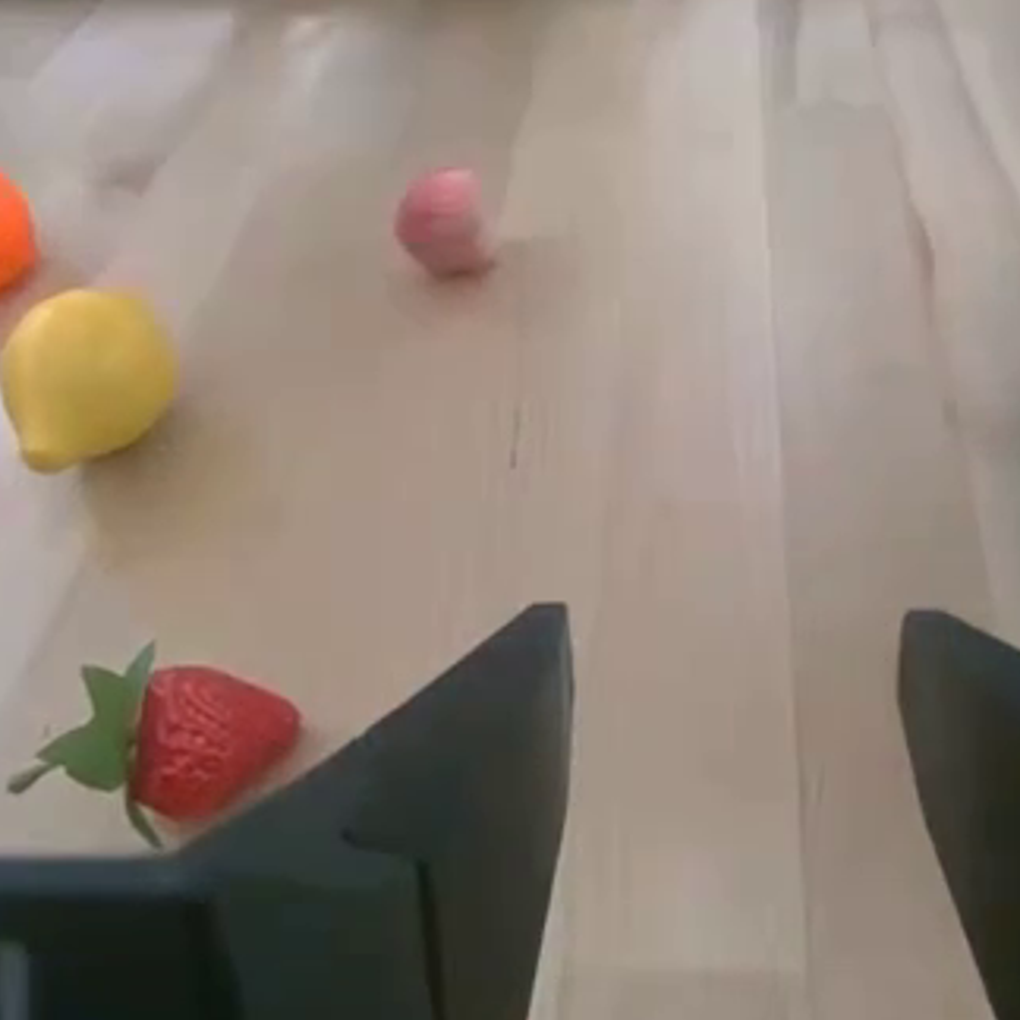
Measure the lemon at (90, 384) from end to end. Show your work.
Actual size ≈ 4.6 cm
Endpoints: (60, 294), (113, 452)
Size in pixels = sqrt((113 - 60)^2 + (452 - 294)^2) = 167 px
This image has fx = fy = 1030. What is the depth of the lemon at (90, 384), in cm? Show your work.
Depth = focal length * actual size / size in pixels = 1030 * 4.6 / 167 = 28.4 cm
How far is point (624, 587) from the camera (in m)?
0.26
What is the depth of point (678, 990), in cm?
19.4
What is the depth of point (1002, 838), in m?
0.08
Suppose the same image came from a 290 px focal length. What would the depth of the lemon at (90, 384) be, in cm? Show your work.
Depth = focal length * actual size / size in pixels = 290 * 4.6 / 167 = 8.0 cm
